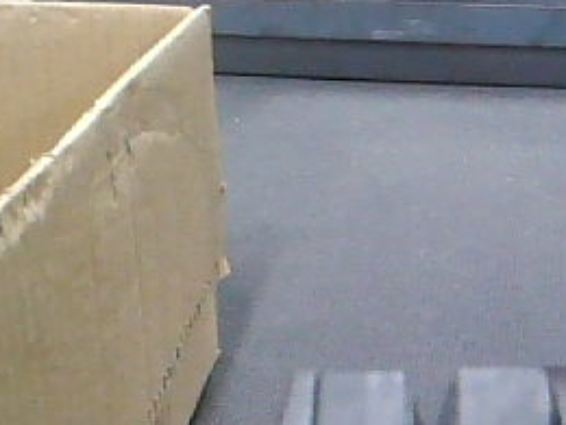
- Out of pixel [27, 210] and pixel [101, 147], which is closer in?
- Pixel [27, 210] is the nearer one.
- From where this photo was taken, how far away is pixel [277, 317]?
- About 25.1 inches.
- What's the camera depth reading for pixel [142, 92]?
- Approximately 16.4 inches.
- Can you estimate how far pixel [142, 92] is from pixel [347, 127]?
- Estimated: 19.0 inches.
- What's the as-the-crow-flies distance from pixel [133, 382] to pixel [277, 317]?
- Close to 8.4 inches.
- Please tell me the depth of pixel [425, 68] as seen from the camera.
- The depth is 38.6 inches.
